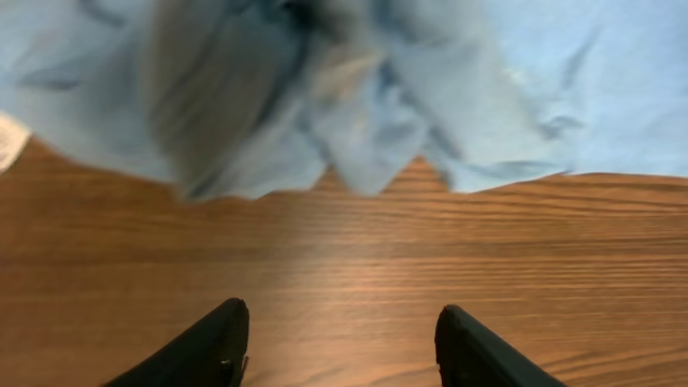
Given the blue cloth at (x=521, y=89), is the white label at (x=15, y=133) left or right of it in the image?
left

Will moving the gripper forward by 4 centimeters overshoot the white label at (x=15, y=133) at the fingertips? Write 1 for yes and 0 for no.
0

